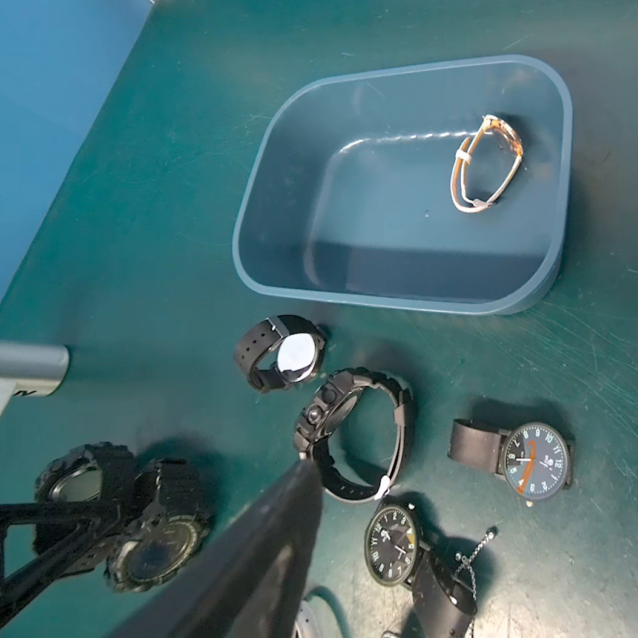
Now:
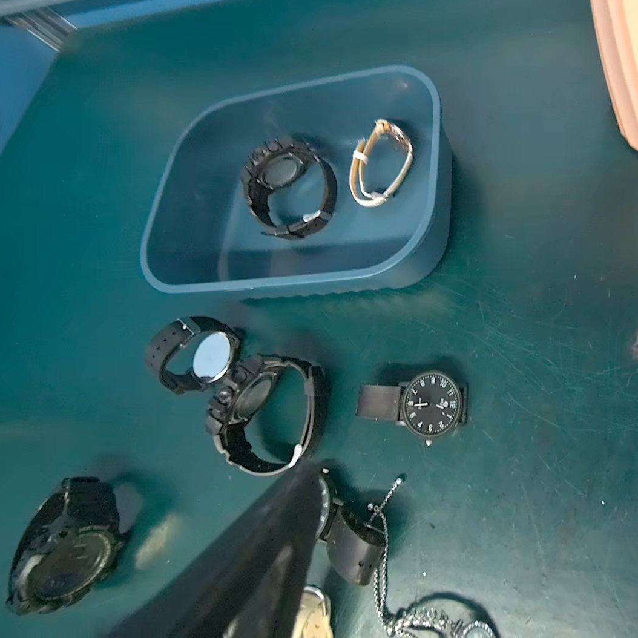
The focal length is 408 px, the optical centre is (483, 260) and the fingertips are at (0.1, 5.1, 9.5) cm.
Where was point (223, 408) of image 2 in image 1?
[312, 428]
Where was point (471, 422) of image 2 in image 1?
[577, 486]
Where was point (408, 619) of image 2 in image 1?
out of view
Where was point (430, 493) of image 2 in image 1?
[525, 557]
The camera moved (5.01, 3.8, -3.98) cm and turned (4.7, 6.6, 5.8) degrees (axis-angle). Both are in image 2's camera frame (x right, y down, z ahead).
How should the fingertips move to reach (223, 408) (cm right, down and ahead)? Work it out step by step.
Same point in image 1: (312, 428)
Lens distortion: small
With the camera's turn undone = (312, 428) rotated by (-4.7, -6.6, -5.8) degrees = (267, 501)
Disparity in y = 501 − 408 = 93 px
Pixels from centre = 501 − 260 = 241 px
Depth = (focal length × move down − pixels from centre × move ahead) ÷ disparity = (408 × 3.8 − 241 × (-3.98)) ÷ 93 = (1550.4 − (-959.18)) ÷ 93 = 2509.58 ÷ 93 = 27.0 cm
Right of the camera ≈ -17.3 cm
Down from the camera ≈ 9.2 cm
Offset = (right, down, depth) − fingertips = (-17.3, 9.2, 27.0) − (0.1, 5.1, 9.5) = (-17.4, 4.1, 17.5) cm
Between the fingers? no
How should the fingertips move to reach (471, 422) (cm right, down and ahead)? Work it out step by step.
Same point in image 1: (577, 486)
Lens distortion: small
With the camera's turn undone = (577, 486) rotated by (-4.7, -6.6, -5.8) degrees = (556, 517)
Disparity in y = 517 − 422 = 95 px
Pixels from centre = 517 − 260 = 257 px
Depth = (focal length × move down − pixels from centre × move ahead) ÷ disparity = (408 × 3.8 − 257 × (-3.98)) ÷ 95 = (1550.4 − (-1022.86)) ÷ 95 = 2573.26 ÷ 95 = 27.1 cm
Right of the camera ≈ -0.8 cm
Down from the camera ≈ 10.1 cm
Offset = (right, down, depth) − fingertips = (-0.8, 10.1, 27.1) − (0.1, 5.1, 9.5) = (-0.9, 5.0, 17.6) cm
Between the fingers? no
